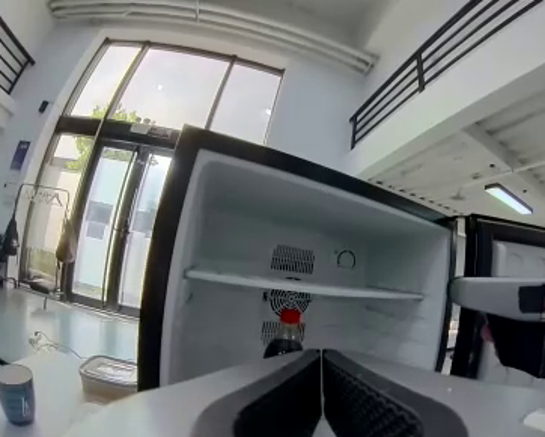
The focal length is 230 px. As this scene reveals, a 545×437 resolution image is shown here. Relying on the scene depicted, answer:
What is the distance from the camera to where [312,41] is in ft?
10.884

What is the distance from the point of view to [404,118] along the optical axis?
1960 mm

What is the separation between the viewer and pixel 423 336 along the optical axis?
0.284 metres

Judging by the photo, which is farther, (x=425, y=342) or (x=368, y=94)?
(x=368, y=94)

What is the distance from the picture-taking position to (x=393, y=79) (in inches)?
95.02

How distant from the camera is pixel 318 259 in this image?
452 millimetres

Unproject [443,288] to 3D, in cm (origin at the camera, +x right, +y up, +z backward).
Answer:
(26.1, -10.7, -27.7)

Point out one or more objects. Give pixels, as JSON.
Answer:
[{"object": "wire shelf", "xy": [304, 287]}]

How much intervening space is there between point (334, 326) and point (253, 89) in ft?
13.657

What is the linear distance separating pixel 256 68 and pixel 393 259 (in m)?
4.459

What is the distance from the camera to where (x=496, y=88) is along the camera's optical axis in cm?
93.2

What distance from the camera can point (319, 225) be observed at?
39.2cm

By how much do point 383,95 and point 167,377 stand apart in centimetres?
348.6

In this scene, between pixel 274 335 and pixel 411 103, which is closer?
pixel 274 335

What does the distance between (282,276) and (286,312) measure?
118mm

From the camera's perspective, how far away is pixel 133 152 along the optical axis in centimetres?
331.5

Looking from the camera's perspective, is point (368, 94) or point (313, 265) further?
point (368, 94)

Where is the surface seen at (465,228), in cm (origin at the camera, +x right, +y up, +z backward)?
(29.2, -1.0, -26.8)
